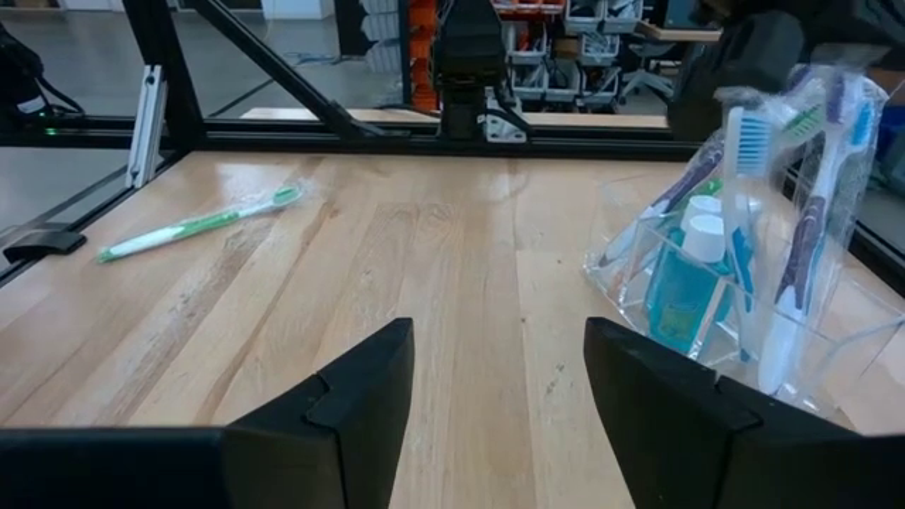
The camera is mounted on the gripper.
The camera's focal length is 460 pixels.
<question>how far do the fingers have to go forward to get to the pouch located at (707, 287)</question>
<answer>approx. 151 mm</answer>
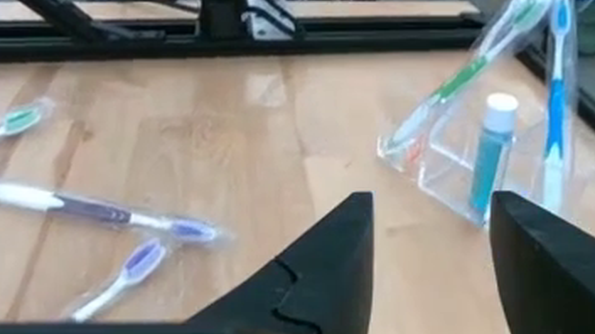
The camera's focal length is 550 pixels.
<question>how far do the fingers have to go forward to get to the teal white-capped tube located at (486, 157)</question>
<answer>approx. 271 mm</answer>
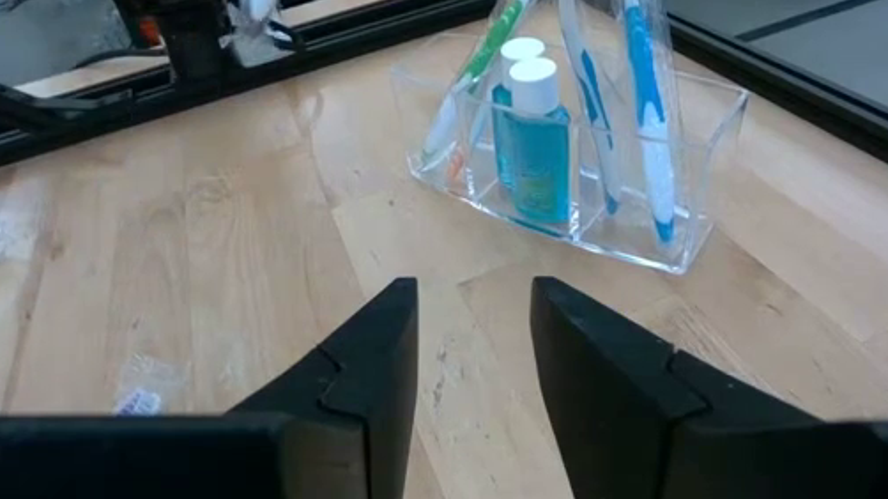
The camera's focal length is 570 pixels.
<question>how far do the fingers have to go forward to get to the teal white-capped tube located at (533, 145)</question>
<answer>approx. 185 mm</answer>
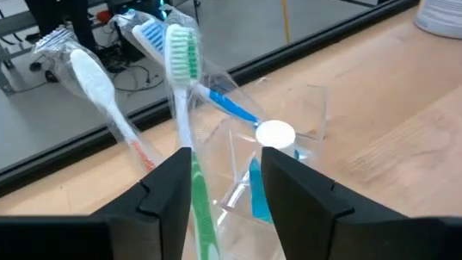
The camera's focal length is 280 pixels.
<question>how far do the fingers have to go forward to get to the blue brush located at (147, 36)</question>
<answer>approx. 46 mm</answer>
